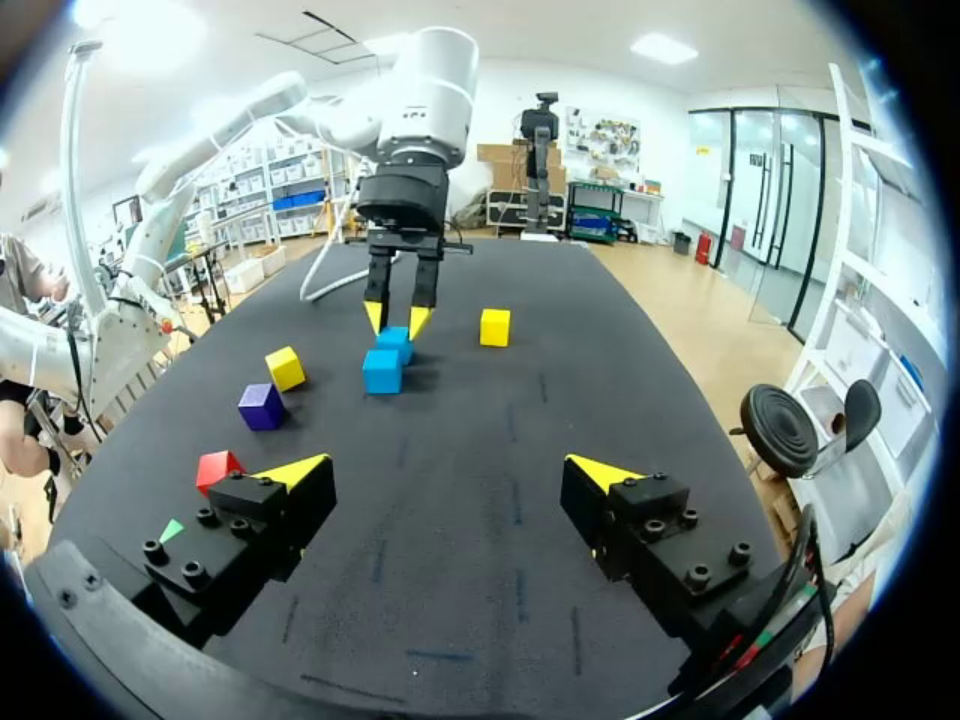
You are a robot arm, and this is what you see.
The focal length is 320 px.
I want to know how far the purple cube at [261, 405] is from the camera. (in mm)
224
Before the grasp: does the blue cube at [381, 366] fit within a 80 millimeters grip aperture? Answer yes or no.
Yes.
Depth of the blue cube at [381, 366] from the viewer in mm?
271
